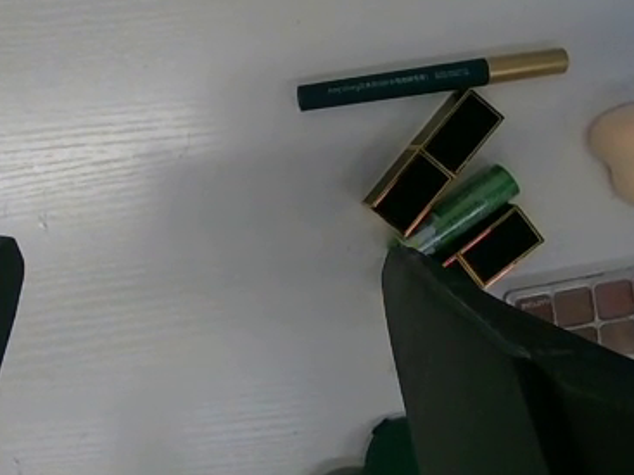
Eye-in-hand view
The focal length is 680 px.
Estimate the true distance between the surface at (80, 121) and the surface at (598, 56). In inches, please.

10.3

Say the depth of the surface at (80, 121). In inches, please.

12.7

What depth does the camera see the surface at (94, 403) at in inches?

13.6

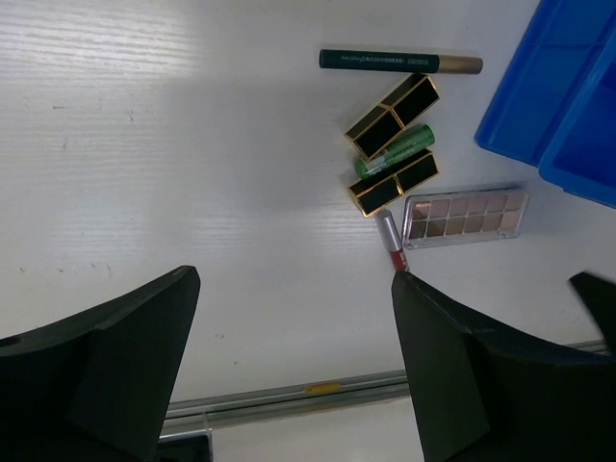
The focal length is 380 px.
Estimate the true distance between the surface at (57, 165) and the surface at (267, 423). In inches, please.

13.4

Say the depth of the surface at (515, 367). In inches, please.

2.7

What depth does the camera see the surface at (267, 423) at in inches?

17.0

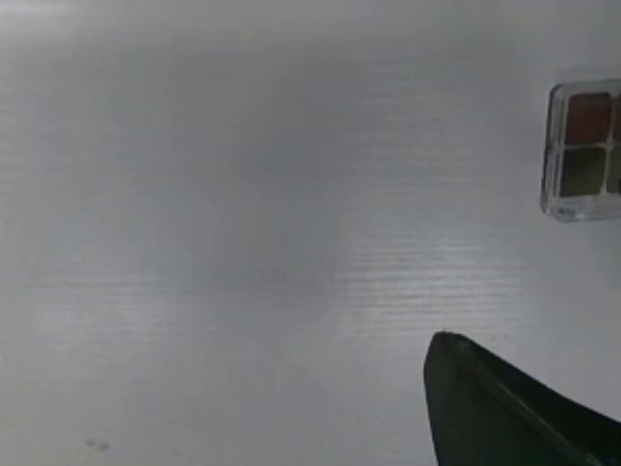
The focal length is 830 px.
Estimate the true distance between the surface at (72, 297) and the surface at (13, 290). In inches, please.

0.8

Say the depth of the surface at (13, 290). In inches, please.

11.6

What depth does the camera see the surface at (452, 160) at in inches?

12.5

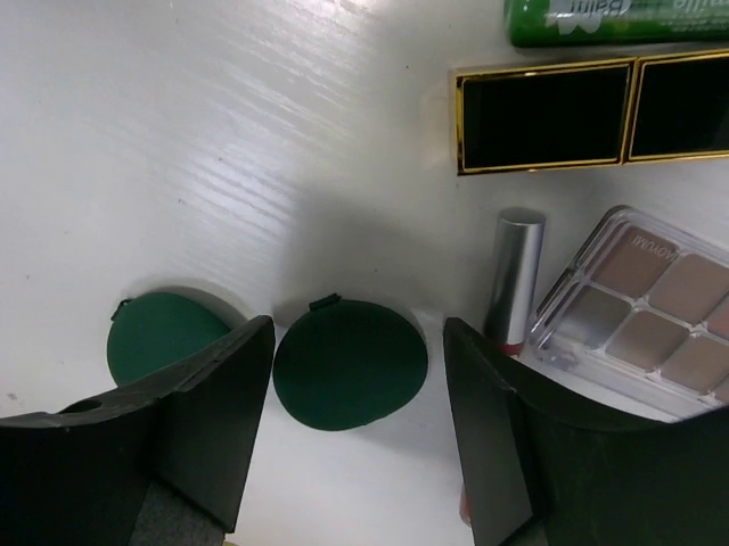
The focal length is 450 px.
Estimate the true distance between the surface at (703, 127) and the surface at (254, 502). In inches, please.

8.4

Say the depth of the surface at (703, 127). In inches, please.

3.7

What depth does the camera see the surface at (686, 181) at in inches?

4.7

